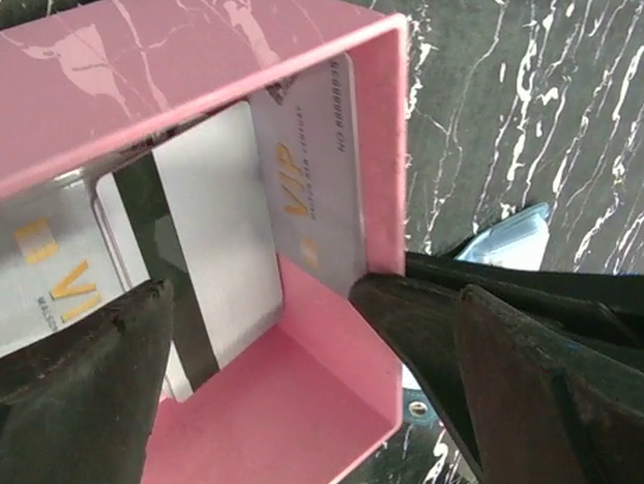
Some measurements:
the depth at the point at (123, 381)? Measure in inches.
4.6 in
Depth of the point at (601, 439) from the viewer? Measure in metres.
0.075 m
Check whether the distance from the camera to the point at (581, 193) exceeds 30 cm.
yes
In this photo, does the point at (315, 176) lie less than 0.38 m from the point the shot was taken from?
yes
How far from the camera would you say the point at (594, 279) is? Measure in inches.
6.2 in
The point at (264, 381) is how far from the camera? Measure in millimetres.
230 mm
